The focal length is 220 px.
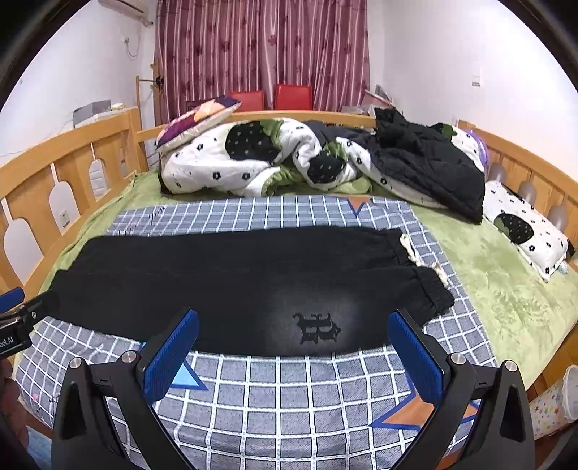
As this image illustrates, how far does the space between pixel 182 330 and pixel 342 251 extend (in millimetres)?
419

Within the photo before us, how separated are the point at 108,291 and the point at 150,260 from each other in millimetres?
132

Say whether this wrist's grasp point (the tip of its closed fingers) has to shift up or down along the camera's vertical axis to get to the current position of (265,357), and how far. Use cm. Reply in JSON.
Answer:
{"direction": "down", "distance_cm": 12.6}

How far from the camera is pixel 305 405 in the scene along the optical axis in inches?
9.35

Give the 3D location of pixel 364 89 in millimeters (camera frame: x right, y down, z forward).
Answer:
(800, -1774, 1976)

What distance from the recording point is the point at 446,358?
2.50 inches

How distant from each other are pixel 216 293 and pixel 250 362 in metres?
0.143

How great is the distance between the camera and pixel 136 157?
0.902 meters

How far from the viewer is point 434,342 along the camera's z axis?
0.242 ft

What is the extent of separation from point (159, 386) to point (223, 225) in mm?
549

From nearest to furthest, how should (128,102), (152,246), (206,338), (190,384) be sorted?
1. (190,384)
2. (206,338)
3. (152,246)
4. (128,102)

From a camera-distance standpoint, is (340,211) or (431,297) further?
(340,211)

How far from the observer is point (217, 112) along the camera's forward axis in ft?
2.181

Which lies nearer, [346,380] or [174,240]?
[346,380]

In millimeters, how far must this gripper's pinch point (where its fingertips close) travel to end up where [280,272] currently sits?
300

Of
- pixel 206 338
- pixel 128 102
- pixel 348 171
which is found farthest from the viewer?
pixel 128 102

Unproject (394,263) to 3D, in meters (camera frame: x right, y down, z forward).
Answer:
(0.213, 0.037, 0.436)

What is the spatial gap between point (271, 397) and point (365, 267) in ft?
0.979

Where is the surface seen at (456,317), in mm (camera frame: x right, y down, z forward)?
(315, 139, 332)

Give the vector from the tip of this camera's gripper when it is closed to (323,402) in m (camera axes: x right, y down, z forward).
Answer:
(0.039, 0.170, 0.110)

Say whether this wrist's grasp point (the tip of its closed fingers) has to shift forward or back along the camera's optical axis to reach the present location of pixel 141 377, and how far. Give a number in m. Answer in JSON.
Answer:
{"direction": "back", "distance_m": 0.075}

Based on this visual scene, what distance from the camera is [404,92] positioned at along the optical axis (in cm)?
156.3

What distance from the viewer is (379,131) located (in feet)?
3.143

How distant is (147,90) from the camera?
1577 millimetres

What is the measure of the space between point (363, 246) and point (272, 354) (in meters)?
0.311

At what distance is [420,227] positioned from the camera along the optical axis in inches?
21.18

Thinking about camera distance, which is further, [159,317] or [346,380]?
[159,317]
